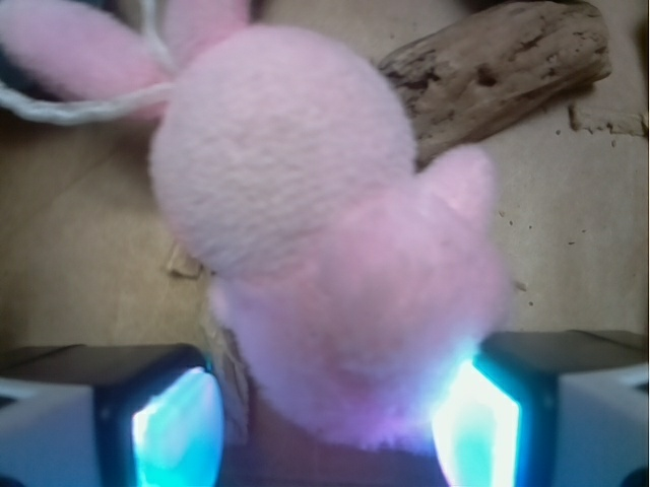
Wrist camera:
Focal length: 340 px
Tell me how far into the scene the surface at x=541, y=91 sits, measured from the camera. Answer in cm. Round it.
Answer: 7
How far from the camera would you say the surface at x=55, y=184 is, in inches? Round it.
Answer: 3
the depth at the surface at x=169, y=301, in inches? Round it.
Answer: 3
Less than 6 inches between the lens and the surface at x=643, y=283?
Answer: yep
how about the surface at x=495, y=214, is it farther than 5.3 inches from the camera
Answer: nope
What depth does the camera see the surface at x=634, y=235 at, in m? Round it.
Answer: 0.07
